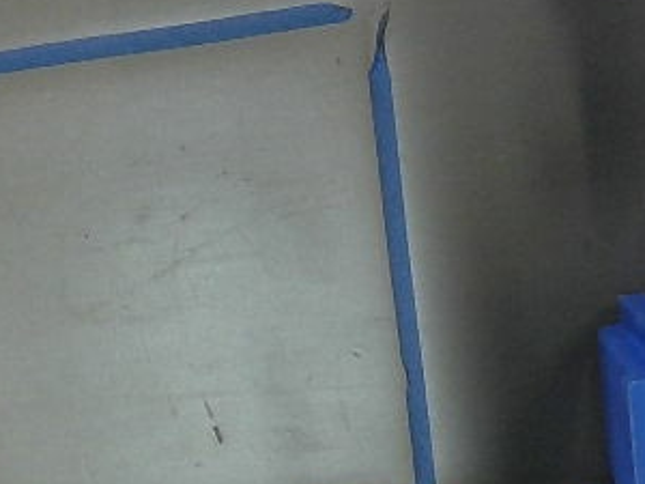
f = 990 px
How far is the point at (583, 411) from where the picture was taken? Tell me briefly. The camera is separated from the point at (583, 411) by 0.477 meters.
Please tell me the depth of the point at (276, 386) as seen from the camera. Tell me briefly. The camera is separated from the point at (276, 386) by 0.491 meters.
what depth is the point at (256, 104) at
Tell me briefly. The estimated depth of the point at (256, 104) from the camera is 0.472 meters.
